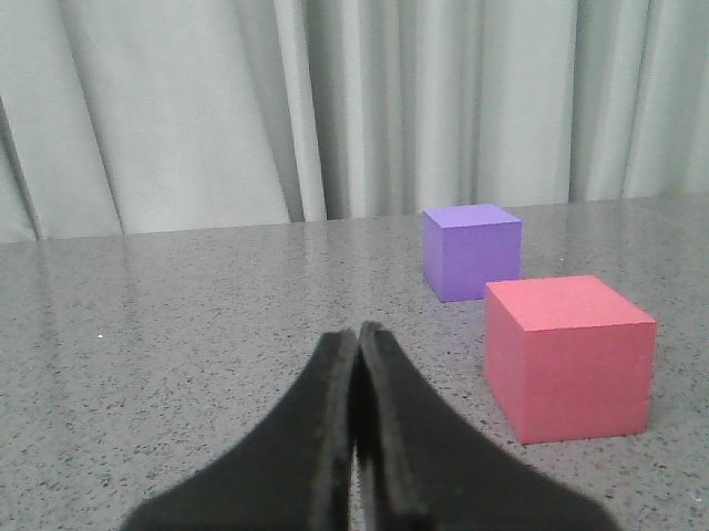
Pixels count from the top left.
Seen from the camera, the spot at x=689, y=51 lies at a depth of 0.656 metres.
From the spot at x=598, y=115 to the spot at x=236, y=280 it is 0.478 metres.
The spot at x=236, y=280 has a depth from the camera of 0.483 metres.
Between the spot at x=302, y=351 and the spot at x=153, y=33, the distance is 0.419 metres.
Comparing how far the spot at x=302, y=351 and the spot at x=551, y=156 are from the camera, the nearer is the spot at x=302, y=351.
